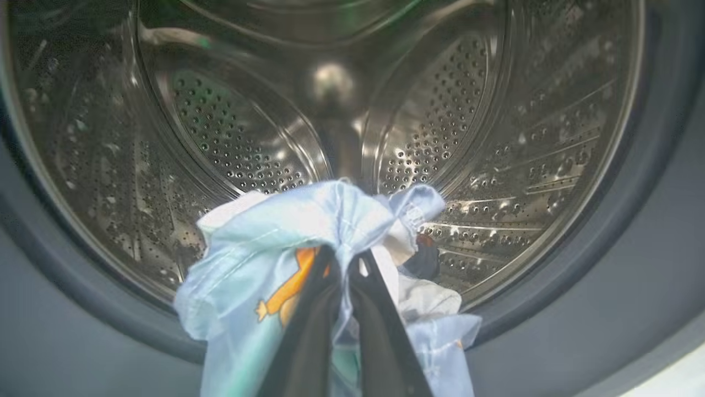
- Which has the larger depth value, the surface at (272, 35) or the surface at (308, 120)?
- The surface at (308, 120)
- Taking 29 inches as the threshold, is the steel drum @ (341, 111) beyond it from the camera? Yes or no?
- No
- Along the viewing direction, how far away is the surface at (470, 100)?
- Roughly 15.5 inches
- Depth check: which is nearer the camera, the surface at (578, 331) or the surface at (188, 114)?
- The surface at (578, 331)
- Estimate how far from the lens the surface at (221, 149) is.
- Roughly 15.9 inches
